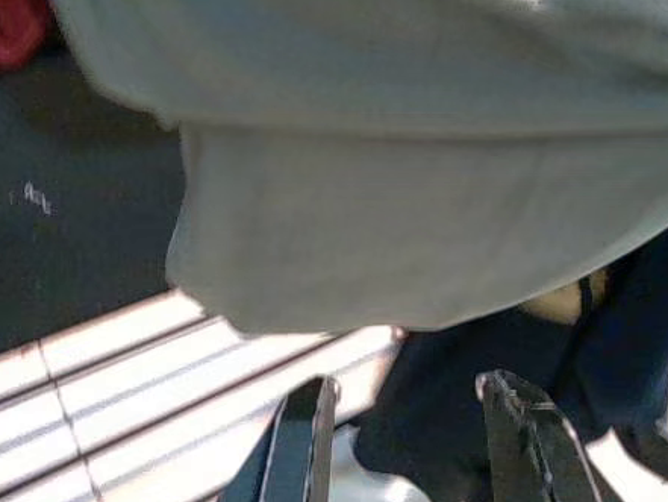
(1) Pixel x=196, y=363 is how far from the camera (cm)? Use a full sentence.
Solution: As far as I can tell, pixel x=196, y=363 is 90.1 cm from the camera.
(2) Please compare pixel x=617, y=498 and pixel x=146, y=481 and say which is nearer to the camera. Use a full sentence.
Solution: Between pixel x=617, y=498 and pixel x=146, y=481, the one more in the foreground is pixel x=617, y=498.
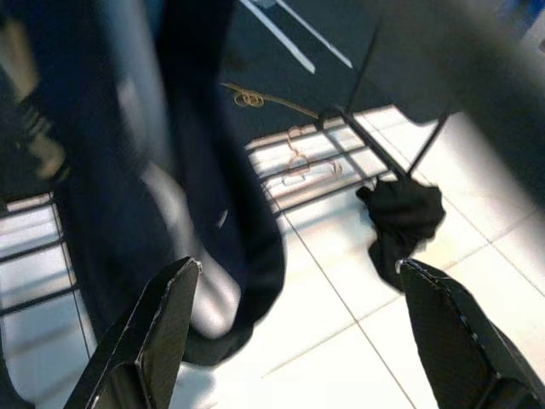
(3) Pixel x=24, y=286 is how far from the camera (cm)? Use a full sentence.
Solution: As far as I can tell, pixel x=24, y=286 is 75.0 cm from the camera.
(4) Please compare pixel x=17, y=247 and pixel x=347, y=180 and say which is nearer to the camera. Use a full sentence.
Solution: Between pixel x=17, y=247 and pixel x=347, y=180, the one more in the foreground is pixel x=17, y=247.
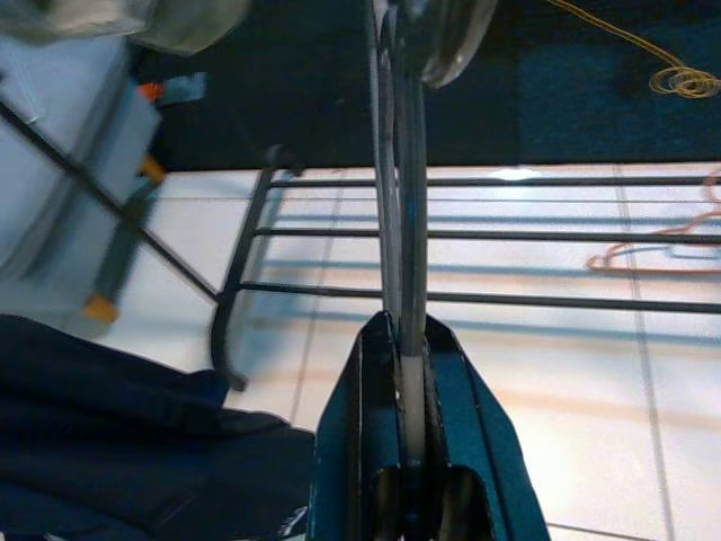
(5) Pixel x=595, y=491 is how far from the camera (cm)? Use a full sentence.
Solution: As far as I can tell, pixel x=595, y=491 is 65.5 cm from the camera.
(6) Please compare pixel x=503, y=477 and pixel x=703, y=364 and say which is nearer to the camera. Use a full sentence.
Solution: Between pixel x=503, y=477 and pixel x=703, y=364, the one more in the foreground is pixel x=503, y=477.
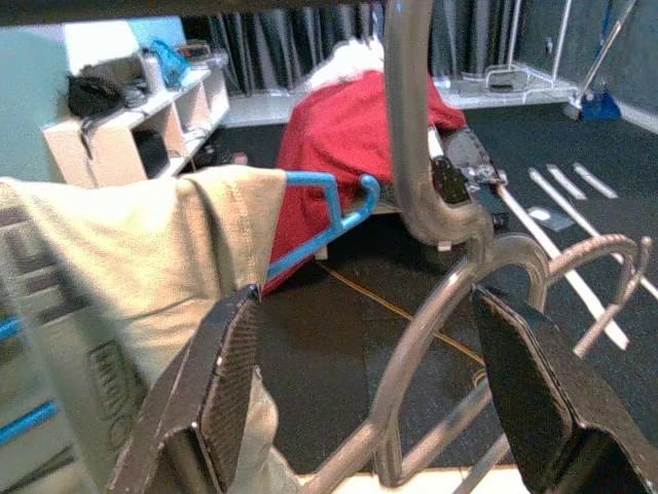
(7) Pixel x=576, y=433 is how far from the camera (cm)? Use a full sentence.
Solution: As far as I can tell, pixel x=576, y=433 is 6.7 cm from the camera.
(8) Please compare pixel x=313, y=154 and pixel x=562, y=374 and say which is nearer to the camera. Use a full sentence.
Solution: Between pixel x=313, y=154 and pixel x=562, y=374, the one more in the foreground is pixel x=562, y=374.
